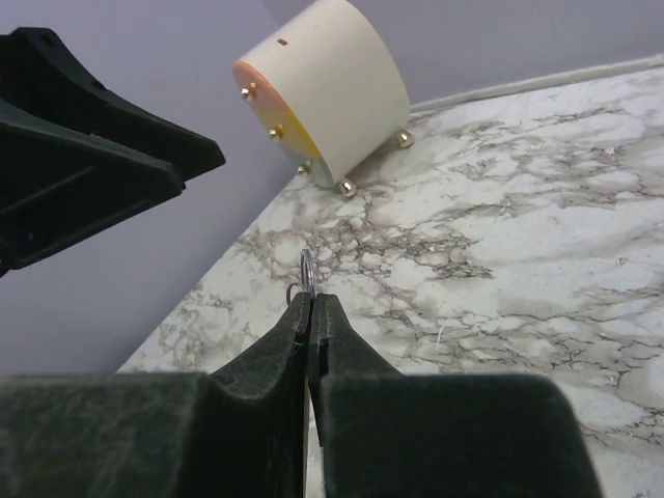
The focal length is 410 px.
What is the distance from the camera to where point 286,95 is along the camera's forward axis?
536 mm

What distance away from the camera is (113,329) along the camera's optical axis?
0.739 m

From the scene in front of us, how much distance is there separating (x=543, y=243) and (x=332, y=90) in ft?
1.109

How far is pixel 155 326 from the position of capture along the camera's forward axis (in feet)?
2.559

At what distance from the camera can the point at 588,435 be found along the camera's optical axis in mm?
257

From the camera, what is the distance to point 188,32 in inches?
29.62

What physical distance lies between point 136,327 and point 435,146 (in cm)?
62.2

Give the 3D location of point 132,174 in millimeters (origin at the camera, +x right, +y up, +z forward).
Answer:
(-83, 31, 168)

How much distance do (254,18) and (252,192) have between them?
35.1cm

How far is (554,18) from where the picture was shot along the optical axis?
1.737 ft

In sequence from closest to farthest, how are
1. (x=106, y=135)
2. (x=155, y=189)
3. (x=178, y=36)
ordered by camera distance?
(x=155, y=189)
(x=106, y=135)
(x=178, y=36)

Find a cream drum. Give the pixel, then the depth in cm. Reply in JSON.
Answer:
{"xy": [332, 93], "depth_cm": 55.7}

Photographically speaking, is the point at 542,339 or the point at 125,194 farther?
the point at 542,339

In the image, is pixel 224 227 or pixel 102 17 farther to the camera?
pixel 224 227

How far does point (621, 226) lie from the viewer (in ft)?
1.137

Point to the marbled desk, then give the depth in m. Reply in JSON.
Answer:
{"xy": [540, 208], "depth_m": 0.415}

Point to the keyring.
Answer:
(307, 272)

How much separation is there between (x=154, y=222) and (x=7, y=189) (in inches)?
24.48

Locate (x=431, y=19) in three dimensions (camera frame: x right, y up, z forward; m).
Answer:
(0.153, 0.365, 0.638)

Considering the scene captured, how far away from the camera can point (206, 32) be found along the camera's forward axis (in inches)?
30.35
